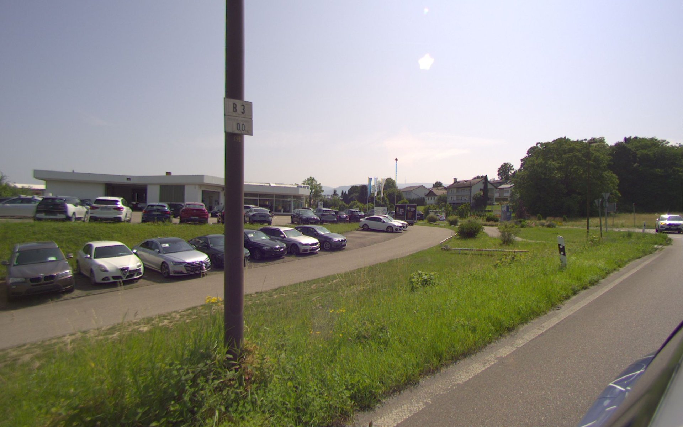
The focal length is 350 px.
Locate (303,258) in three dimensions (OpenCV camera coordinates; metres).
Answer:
(-1.91, 2.70, 20.22)

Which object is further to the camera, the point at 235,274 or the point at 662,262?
the point at 235,274

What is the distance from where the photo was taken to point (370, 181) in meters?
70.3

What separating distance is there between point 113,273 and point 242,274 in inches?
196

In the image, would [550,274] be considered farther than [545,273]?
No

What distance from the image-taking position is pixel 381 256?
20.3 m

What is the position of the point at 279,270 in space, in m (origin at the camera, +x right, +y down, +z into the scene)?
(-2.73, 2.78, 16.66)

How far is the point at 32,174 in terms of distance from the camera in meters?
48.9

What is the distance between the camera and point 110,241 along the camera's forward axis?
1568 cm

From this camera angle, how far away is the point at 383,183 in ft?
234

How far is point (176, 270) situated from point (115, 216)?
8648mm

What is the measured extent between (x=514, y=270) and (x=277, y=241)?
47.0 feet

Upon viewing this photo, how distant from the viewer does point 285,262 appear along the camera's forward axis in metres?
18.9

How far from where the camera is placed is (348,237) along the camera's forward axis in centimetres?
2904

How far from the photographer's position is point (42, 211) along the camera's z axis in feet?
62.5

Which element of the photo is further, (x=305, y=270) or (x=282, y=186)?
(x=282, y=186)

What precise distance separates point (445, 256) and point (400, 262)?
3.13 m

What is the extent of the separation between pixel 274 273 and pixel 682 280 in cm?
1330

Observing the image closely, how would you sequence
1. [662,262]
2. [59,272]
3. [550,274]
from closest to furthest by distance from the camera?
[550,274] < [662,262] < [59,272]

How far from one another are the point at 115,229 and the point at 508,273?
20.2 m

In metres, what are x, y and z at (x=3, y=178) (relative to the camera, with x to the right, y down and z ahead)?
(-27.76, -2.53, 29.43)

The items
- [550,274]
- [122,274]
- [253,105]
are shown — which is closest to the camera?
[253,105]

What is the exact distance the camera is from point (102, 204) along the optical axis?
2046cm
